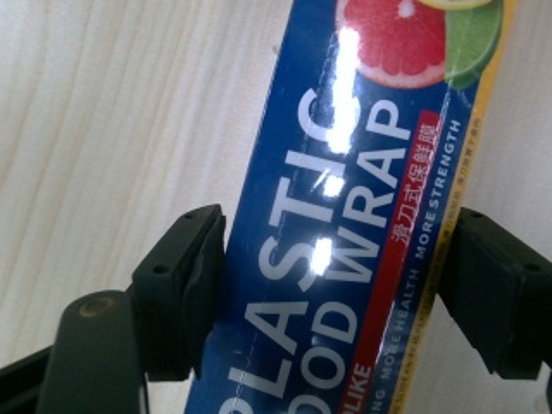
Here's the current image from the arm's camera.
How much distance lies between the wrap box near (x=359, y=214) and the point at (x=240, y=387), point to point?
about 0.046 m
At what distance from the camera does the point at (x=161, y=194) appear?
about 0.140 m
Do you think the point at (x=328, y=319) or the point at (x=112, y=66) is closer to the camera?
the point at (x=328, y=319)
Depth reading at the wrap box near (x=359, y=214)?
about 0.077 m
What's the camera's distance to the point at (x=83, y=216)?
about 0.142 m
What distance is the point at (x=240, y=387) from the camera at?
about 0.082 m
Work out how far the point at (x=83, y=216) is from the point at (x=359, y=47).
about 0.116 m
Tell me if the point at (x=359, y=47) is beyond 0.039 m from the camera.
yep
